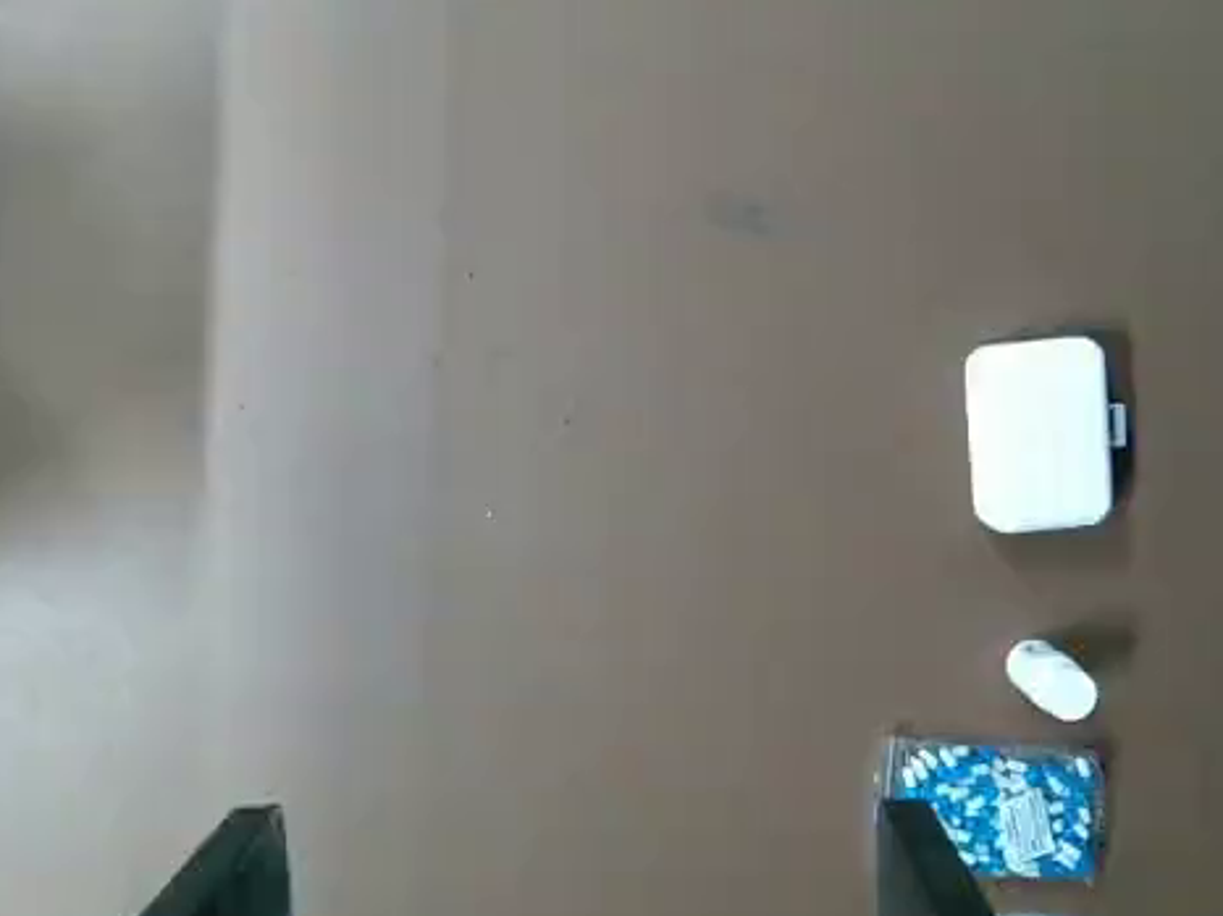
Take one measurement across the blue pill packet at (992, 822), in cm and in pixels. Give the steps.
True span ≈ 8.2 cm
Edges: (988, 878), (998, 747)
Apparent span = sqrt((998 - 988)^2 + (878 - 747)^2) = 131 px
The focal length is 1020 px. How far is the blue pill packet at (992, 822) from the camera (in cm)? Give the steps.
Depth = focal length * true span / apparent span = 1020 * 8.2 / 131 = 63.8 cm
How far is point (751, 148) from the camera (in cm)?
58.7
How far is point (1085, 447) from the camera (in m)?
0.58
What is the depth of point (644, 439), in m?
0.60
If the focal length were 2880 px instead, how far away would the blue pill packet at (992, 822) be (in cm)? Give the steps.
Depth = focal length * true span / apparent span = 2880 * 8.2 / 131 = 180.3 cm
